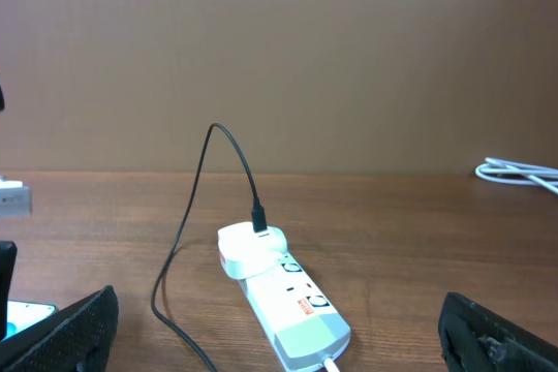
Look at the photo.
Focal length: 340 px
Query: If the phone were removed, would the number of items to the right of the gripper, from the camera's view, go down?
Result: No
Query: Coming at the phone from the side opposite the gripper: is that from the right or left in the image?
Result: Left
